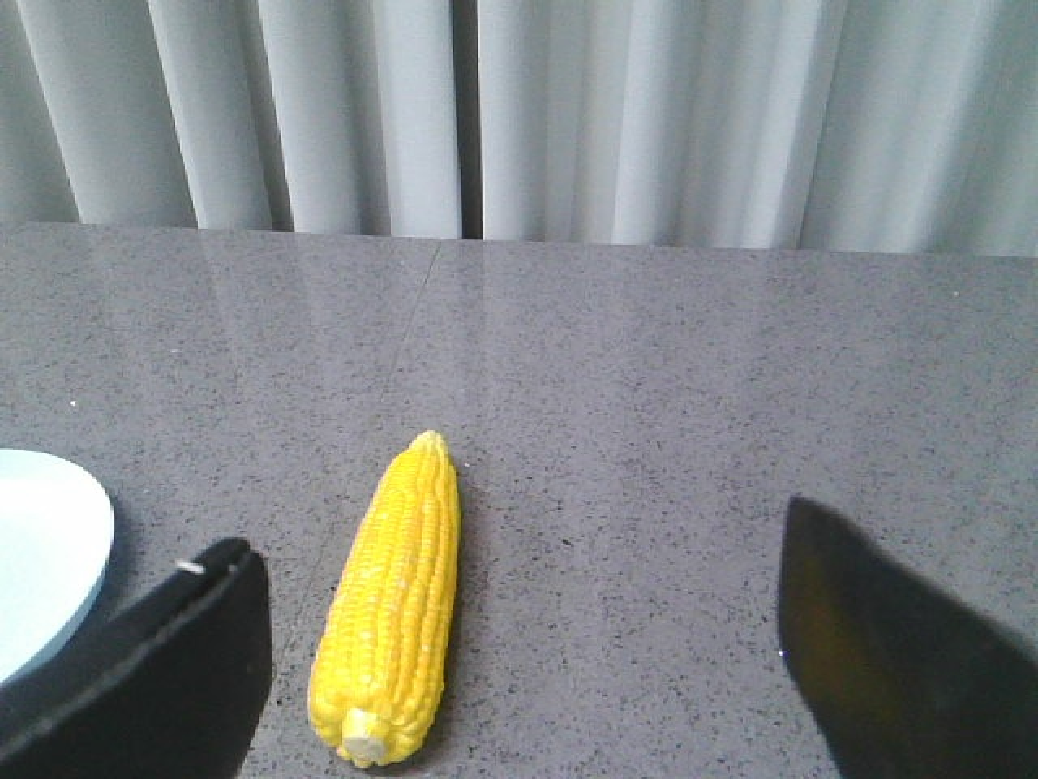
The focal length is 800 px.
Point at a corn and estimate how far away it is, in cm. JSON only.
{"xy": [377, 677], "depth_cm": 29.3}
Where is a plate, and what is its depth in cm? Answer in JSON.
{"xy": [55, 510], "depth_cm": 41.8}
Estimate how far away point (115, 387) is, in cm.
52.7
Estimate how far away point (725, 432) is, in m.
0.49
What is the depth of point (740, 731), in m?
0.33
